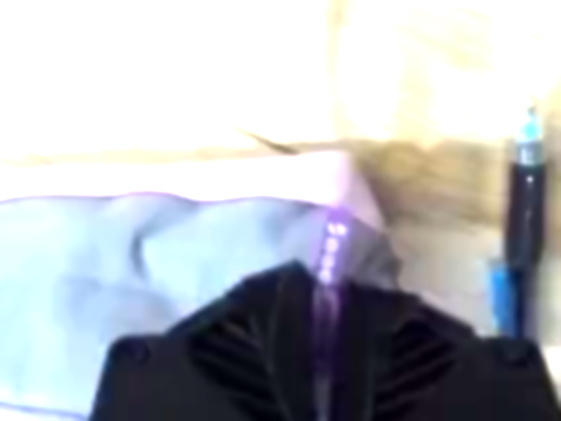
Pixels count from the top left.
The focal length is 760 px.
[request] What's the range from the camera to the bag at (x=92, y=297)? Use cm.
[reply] 22.5 centimeters
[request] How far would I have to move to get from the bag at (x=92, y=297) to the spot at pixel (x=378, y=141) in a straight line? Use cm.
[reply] 10.2 centimeters
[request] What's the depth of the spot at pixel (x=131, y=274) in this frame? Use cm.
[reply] 22.7 centimeters
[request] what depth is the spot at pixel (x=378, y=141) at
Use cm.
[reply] 24.8 centimeters
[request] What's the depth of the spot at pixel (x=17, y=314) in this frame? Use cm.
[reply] 23.2 centimeters
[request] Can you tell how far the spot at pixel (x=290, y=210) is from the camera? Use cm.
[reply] 22.9 centimeters
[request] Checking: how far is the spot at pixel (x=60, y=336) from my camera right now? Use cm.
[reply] 22.0 centimeters
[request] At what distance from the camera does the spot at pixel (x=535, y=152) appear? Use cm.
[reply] 22.5 centimeters
